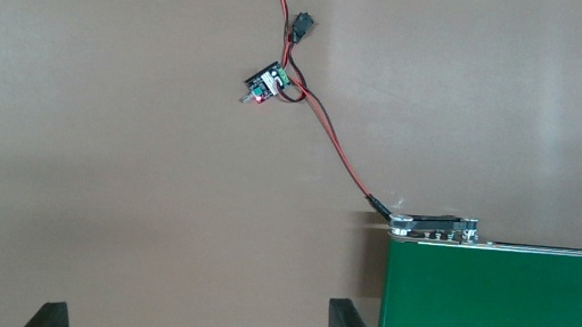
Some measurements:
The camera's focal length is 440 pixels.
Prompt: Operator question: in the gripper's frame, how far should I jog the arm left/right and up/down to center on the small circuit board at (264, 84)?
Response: 5.5 centimeters right and 10.2 centimeters up.

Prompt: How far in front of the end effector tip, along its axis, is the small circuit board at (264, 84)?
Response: 41.4 centimeters.

